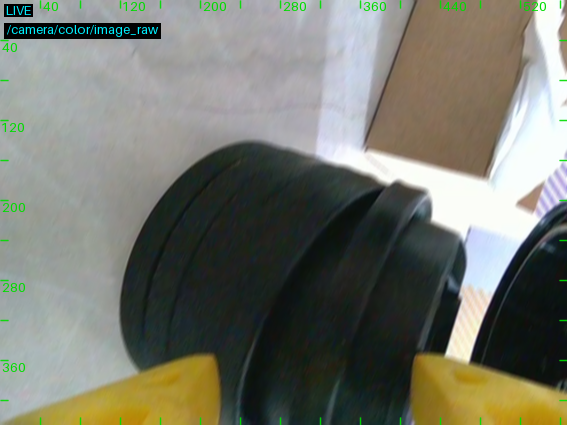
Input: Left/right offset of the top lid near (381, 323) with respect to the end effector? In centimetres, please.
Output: 1.5 cm right.
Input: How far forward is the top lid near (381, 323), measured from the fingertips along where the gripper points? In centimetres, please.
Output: 0.9 cm.
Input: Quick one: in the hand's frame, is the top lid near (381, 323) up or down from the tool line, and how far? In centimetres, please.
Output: 0.7 cm up.
